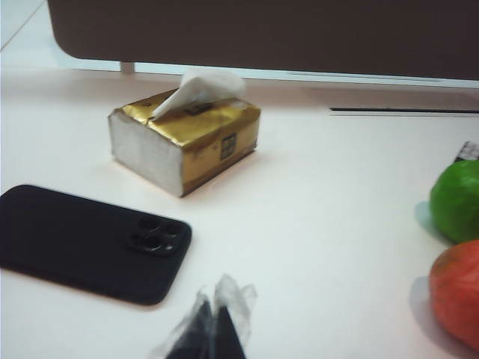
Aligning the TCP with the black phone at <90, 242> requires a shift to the left.
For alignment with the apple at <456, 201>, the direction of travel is right.
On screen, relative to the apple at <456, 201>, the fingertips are lower.
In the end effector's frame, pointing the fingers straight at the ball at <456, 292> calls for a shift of 0.143 metres to the right and 0.089 metres down.
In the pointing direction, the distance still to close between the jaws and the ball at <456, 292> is 0.092 metres.
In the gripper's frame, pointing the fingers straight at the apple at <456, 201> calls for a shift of 0.195 metres to the right and 0.085 metres down.
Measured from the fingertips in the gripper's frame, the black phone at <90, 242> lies 0.108 metres to the left, 0.085 metres down and 0.135 metres forward.
